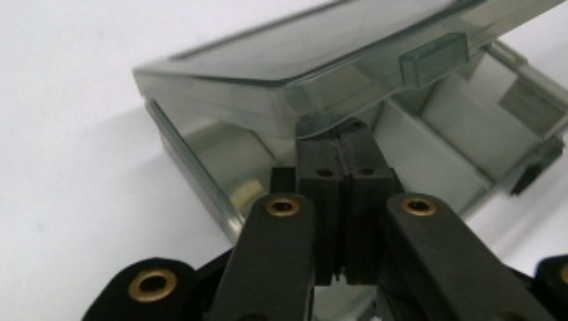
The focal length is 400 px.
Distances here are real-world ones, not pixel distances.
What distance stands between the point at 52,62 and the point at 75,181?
0.092 m

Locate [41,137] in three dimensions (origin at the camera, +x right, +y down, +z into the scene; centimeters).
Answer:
(-12.8, -1.2, 21.4)

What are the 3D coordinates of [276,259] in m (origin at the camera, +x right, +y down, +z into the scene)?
(-0.001, 0.015, 0.059)

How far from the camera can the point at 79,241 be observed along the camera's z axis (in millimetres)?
184

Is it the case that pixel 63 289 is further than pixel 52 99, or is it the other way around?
pixel 52 99

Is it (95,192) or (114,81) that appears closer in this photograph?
(95,192)

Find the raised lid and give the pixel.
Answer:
(389, 39)

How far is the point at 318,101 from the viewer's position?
0.076 meters

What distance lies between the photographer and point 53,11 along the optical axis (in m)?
0.274

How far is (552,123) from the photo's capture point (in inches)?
8.67

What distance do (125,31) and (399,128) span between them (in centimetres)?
19.4

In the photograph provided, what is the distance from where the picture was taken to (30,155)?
20.7 centimetres

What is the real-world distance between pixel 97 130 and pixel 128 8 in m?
0.113

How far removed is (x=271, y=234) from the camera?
63 millimetres

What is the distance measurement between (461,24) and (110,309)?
9.8 cm

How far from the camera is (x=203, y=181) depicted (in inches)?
6.42

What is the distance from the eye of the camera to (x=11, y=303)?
0.166 metres

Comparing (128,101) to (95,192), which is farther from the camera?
(128,101)
